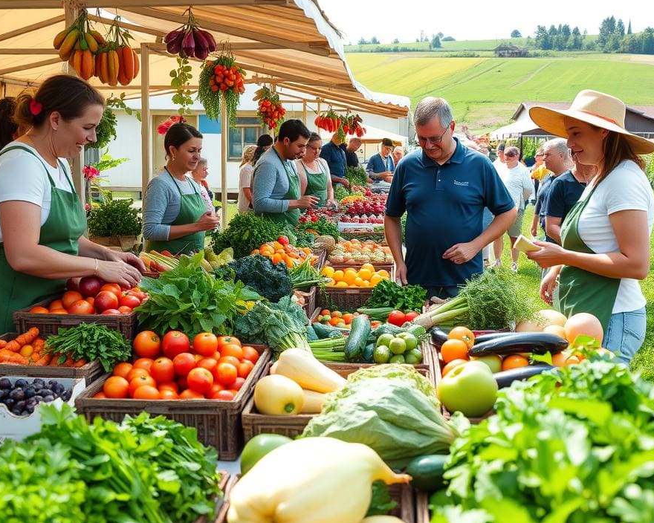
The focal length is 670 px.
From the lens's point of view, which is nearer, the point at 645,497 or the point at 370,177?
the point at 645,497

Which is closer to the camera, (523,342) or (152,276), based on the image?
(523,342)

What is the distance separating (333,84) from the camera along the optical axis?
9444mm

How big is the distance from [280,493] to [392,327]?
185 centimetres

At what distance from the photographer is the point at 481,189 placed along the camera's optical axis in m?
4.54

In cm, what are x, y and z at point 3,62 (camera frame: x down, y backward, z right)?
(-366, -1236, -595)

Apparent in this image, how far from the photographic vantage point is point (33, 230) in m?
2.96

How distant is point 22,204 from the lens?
2.93 m

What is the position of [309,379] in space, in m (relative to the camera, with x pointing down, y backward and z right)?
(0.47, -2.67, -0.07)

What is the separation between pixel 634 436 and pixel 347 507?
698mm

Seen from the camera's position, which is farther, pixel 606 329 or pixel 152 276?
pixel 152 276

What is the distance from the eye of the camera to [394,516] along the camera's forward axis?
1.78 meters

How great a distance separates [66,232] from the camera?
10.7ft

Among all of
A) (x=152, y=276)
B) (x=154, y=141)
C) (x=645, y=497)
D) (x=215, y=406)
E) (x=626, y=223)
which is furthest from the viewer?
(x=154, y=141)

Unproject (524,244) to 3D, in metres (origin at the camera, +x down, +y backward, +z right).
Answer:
(-0.08, -3.31, 0.98)

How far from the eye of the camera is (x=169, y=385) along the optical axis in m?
2.78

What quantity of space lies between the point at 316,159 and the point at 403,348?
652 centimetres

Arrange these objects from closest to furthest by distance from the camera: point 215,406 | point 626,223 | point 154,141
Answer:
point 215,406 < point 626,223 < point 154,141

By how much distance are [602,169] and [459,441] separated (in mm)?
2208

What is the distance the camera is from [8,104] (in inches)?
191

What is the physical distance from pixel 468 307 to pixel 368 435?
5.54 feet

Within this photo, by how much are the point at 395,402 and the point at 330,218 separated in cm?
700

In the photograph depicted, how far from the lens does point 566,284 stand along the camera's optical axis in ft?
11.6
